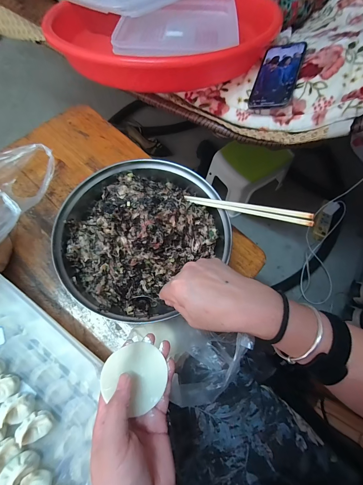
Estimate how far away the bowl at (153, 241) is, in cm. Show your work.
Edges: (51, 241), (231, 241)
True span parallel to the image plane ≈ 30.4 cm
Apparent span = 231 - 51 = 180 px
Focal length ≈ 240 px
Distance = focal length * true span / apparent span = 240 * 30.4 / 180 = 40.5 cm
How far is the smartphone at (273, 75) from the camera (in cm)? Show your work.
Edges: (290, 43), (266, 109)
True span parallel to the image plane ≈ 13.8 cm
Apparent span = sqrt((290 - 266)^2 + (109 - 43)^2) = 70 px
Distance = focal length * true span / apparent span = 240 * 13.8 / 70 = 47.3 cm
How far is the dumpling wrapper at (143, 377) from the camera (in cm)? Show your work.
Edges: (133, 342), (133, 417)
True span parallel to the image plane ≈ 8.3 cm
Apparent span = 417 - 342 = 75 px
Distance = focal length * true span / apparent span = 240 * 8.3 / 75 = 26.6 cm
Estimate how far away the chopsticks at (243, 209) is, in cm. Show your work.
Edges: (184, 197), (314, 220)
True span parallel to the image plane ≈ 20.5 cm
Apparent span = sqrt((314 - 184)^2 + (220 - 197)^2) = 132 px
Distance = focal length * true span / apparent span = 240 * 20.5 / 132 = 37.3 cm
